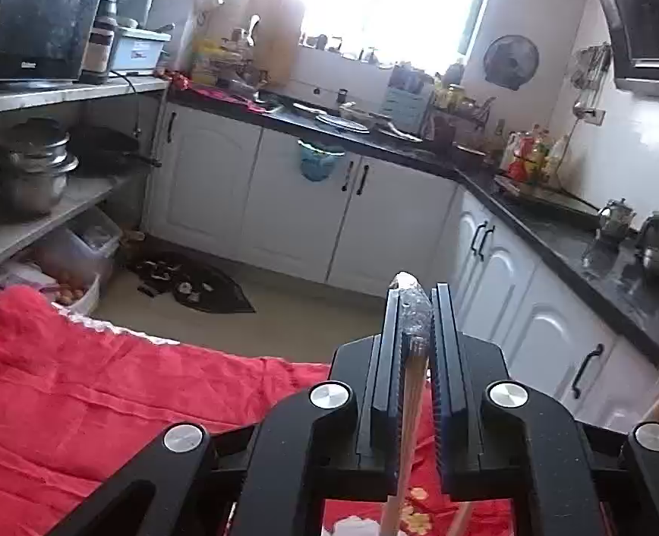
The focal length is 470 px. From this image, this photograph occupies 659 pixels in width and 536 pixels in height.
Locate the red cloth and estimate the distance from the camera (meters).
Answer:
[70, 434], 0.413 meters

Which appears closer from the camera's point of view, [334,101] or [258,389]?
[258,389]

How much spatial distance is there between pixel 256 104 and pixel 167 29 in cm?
50.0

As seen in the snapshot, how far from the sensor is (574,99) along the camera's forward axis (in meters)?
1.975

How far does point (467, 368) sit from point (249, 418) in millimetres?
482

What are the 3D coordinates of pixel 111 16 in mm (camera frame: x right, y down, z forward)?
(-668, -685, 1115)

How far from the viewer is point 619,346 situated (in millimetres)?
717

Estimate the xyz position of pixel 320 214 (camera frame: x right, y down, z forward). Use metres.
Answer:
(-0.036, -0.218, 1.913)

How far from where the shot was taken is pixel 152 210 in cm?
192.0

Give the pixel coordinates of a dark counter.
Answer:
[571,237]

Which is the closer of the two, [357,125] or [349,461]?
[349,461]

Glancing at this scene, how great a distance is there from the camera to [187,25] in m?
1.867

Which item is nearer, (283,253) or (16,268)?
(16,268)

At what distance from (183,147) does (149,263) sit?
50.7 centimetres

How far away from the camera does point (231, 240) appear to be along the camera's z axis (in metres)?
1.981

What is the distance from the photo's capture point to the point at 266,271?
2071 millimetres

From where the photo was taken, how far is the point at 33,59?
0.798 m

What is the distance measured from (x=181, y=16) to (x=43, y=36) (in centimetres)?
120.5

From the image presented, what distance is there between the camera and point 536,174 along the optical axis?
194.4cm
